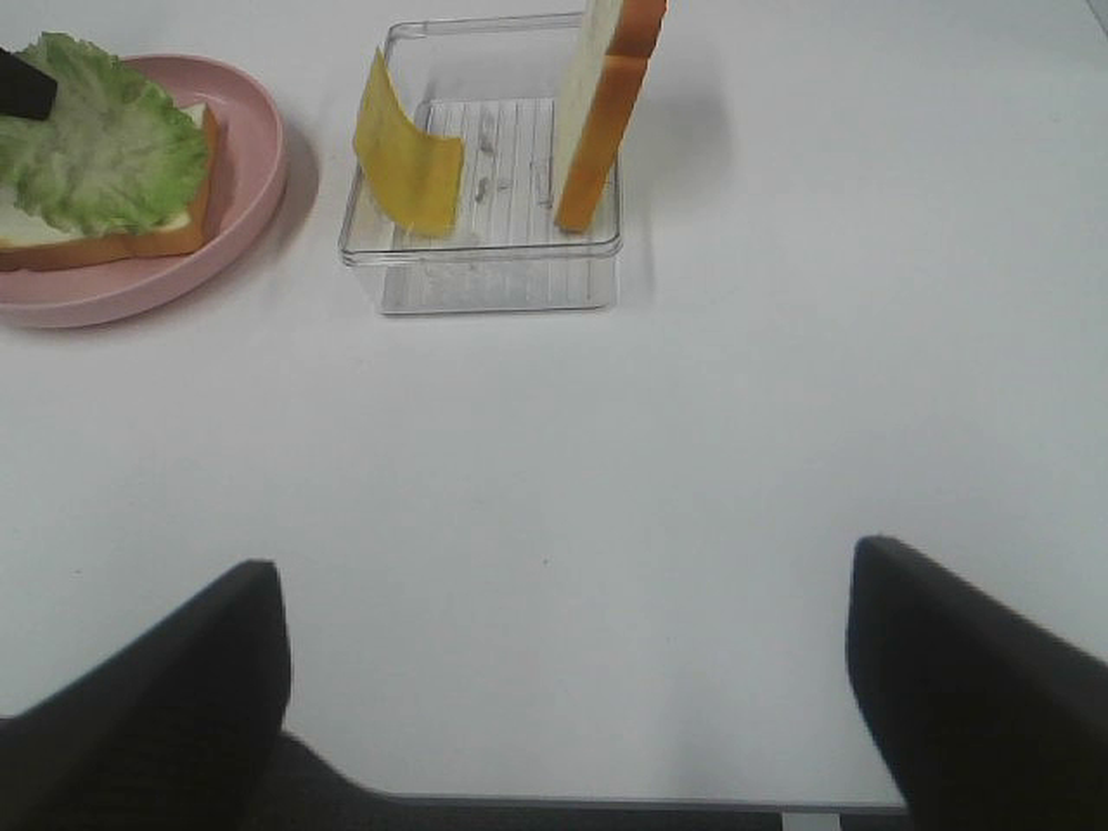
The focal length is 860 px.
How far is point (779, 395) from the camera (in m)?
0.40
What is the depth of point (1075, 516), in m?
0.35
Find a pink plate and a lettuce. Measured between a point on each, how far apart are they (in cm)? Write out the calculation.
Pink plate: pixel (87, 295), depth ≈ 46.2 cm
Lettuce: pixel (116, 160), depth ≈ 47.5 cm
Gap across the image ≈ 7.5 cm
Depth gap = 47.5 - 46.2 = 1.3 cm
Total distance = √(gap across the image² + depth gap²) = √(7.5² + 1.3²) = 7.6 cm
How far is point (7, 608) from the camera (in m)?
0.37
